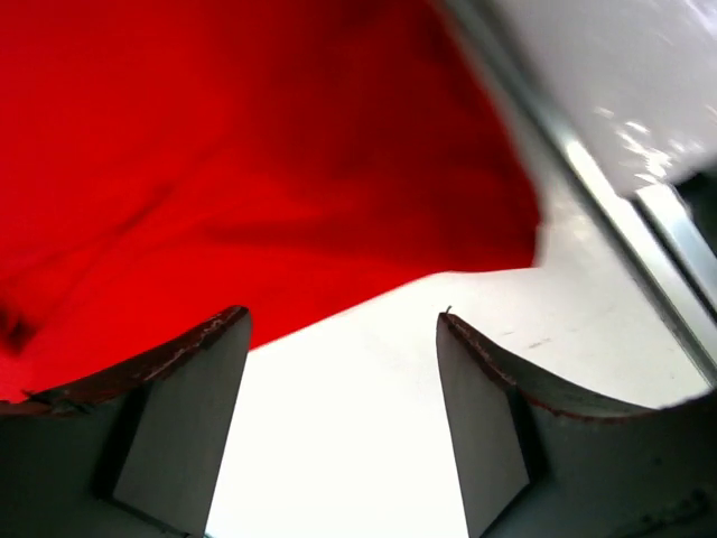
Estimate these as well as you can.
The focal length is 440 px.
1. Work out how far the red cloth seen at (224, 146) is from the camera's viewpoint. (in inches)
8.1in.
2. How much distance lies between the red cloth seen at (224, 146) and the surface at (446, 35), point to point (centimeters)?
11.0cm.
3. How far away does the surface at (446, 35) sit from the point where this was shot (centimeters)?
15.2cm.
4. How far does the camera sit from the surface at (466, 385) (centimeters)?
10.7cm.
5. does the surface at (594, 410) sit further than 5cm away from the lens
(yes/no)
Yes.
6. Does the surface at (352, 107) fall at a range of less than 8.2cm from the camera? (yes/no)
No.
